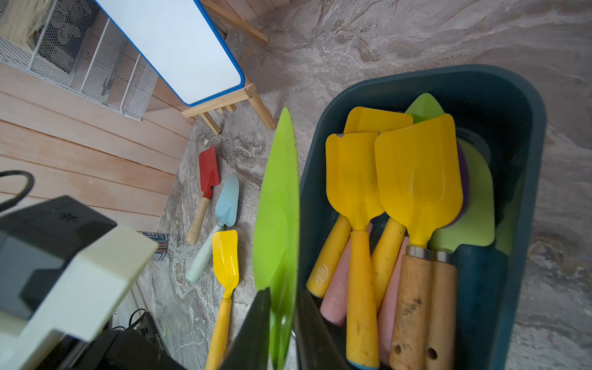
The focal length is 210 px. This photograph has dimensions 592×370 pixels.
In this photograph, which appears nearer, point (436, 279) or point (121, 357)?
point (121, 357)

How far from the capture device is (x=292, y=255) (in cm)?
8.8

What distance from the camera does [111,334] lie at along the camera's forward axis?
11.2 cm

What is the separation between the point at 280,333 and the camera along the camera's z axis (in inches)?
3.06

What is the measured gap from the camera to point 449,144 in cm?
16.2

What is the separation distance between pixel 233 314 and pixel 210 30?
38.7 centimetres

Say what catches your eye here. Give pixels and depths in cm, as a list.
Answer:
- red shovel (209,166): 47.0 cm
- pale blue trowel (227,205): 39.5 cm

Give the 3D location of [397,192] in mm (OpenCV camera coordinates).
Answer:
(104, 9, 189)

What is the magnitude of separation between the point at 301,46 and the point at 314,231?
32.5 centimetres

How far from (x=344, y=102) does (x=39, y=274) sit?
0.792 feet

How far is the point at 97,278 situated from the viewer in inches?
2.94

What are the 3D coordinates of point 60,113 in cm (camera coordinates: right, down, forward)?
(-51.8, -14.8, 47.9)

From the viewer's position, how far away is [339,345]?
0.182m

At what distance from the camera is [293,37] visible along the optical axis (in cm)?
40.6

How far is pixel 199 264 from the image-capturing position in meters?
0.371

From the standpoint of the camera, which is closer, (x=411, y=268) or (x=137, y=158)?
(x=411, y=268)

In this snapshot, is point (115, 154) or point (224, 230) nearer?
point (224, 230)

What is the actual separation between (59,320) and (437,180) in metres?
0.221
